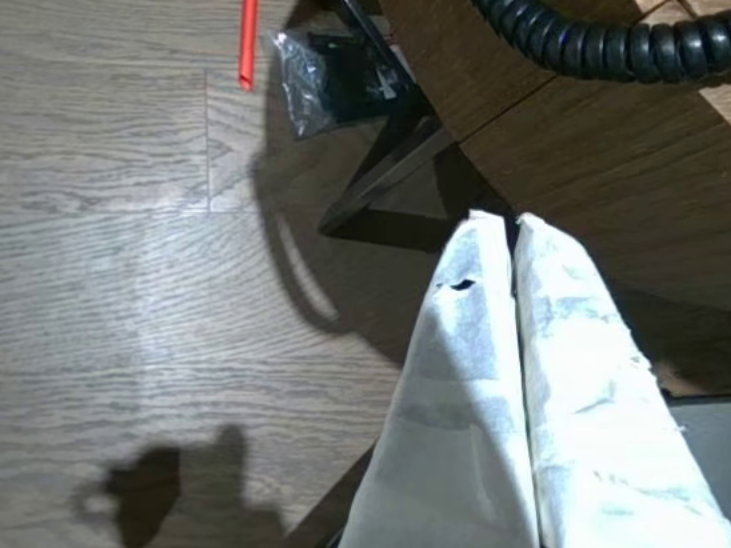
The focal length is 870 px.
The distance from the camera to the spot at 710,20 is 20.7 centimetres.
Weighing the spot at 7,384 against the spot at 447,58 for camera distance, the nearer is the spot at 447,58.
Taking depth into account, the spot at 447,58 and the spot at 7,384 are 55.8 centimetres apart.
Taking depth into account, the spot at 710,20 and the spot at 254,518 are 66.4 centimetres apart.
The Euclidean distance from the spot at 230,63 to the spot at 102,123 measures 12.7 centimetres.
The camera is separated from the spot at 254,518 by 78.0 centimetres.
